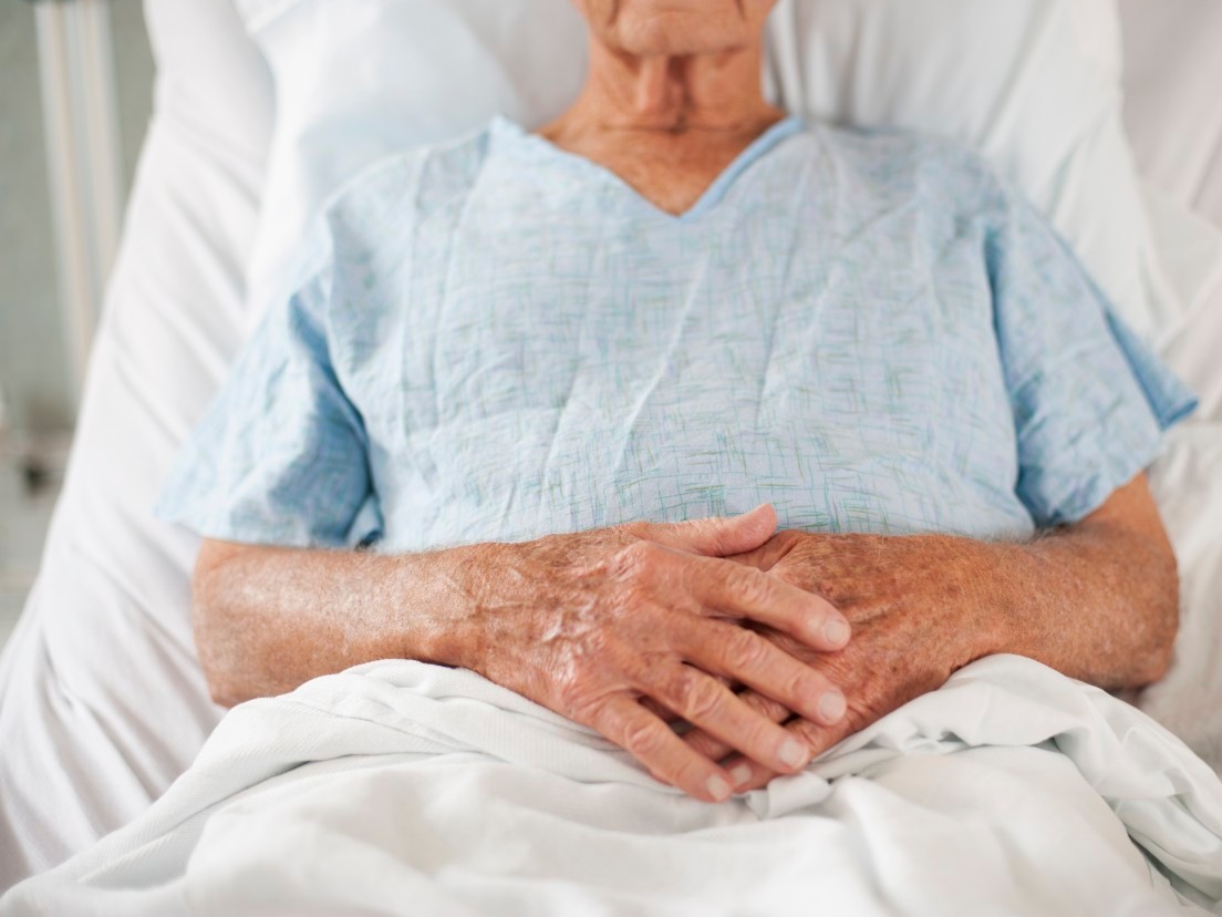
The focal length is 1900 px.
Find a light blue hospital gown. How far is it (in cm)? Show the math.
Position in the image: (676, 352)
Edges: (230, 381), (1129, 339)
Apparent span = sqrt((1129 - 230)^2 + (381 - 339)^2) = 900 px
Physical span: about 51.0 cm
Distance from the camera = focal length * physical span / apparent span = 1900 * 51.0 / 900 = 107.7 cm
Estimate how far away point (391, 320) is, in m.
1.094
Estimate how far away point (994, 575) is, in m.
0.953
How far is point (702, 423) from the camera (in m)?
1.011
